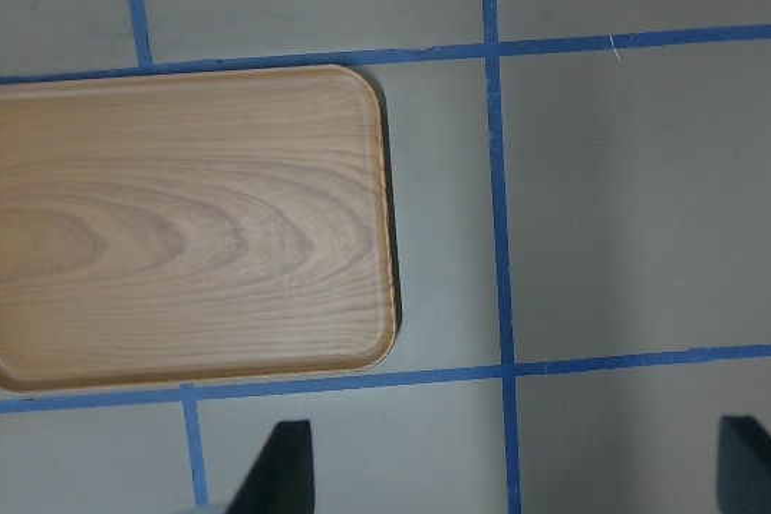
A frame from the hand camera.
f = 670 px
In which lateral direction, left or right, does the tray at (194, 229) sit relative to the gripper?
The answer is left.
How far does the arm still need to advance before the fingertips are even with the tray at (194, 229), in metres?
About 0.325 metres.
